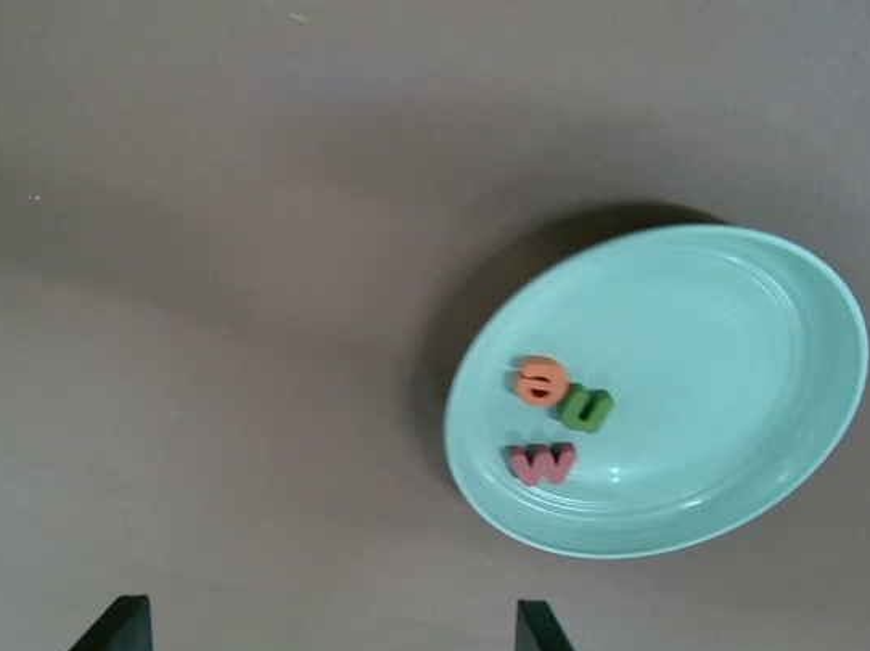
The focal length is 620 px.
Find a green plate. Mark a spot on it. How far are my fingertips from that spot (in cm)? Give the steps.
Where the fingertips would meet: at (339, 614), depth: about 16.4 cm
Green plate: at (730, 322), depth: about 29.7 cm
Ahead = object depth - fingertip depth = 29.7 - 16.4 = 13.3 cm
Right of the fingertips: about 17.9 cm
Down from the fingertips: about -9.1 cm
Total distance = sqrt(ahead^2 + right^2 + down^2) = sqrt(13.3^2 + 17.9^2 + (-9.1)^2) = 24.1 cm
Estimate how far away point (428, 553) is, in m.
0.397
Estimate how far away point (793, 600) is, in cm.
42.1
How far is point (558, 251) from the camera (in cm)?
28.3
